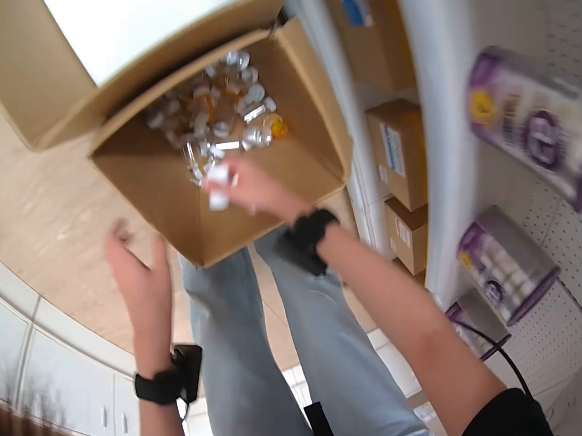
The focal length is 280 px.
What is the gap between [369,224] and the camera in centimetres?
78.4

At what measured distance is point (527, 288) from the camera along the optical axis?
290mm

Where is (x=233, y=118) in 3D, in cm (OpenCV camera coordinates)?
(-13.3, -23.9, 62.8)

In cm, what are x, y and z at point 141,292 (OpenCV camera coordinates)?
(-14.4, 7.1, 23.7)

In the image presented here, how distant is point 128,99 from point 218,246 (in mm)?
287

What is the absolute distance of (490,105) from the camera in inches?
8.48

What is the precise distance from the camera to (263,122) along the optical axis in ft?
2.278

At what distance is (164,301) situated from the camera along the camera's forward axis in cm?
24.5

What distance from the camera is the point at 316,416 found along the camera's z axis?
298mm

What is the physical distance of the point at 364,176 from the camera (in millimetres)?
673

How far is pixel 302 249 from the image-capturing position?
29.8 cm

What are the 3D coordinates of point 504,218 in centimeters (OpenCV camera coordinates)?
(33.7, -0.5, 34.8)

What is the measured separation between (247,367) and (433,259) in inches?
14.16

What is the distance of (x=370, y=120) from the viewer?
601mm
